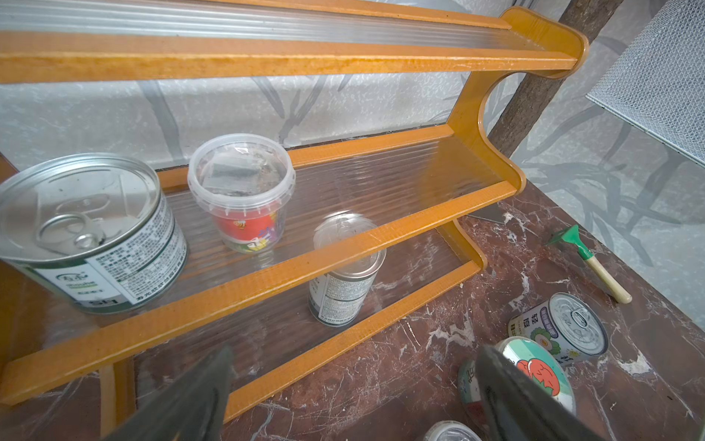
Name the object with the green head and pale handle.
A small toy-like garden tool
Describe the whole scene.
A wooden-framed shelf with clear ribbed panels stands on a dark reddish marbled surface, holding a large tin and a clear plastic tub, with another tin lower down. More cans and a small green-headed tool lie on the surface to the right. Behind is a pale wall or sheet with grey plant-like patterns, and blurred dark gripper fingers show at the bottom.
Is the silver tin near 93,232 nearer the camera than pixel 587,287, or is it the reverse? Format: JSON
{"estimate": "silver tin near 93,232"}
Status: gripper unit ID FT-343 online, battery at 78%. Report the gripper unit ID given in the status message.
The gripper unit ID is FT-343.
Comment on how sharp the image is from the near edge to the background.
Most of the scene is fairly clear, but the dark shapes at the bottom edge are very blurred.
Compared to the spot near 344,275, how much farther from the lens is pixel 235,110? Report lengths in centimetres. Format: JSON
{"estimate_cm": 24.3}
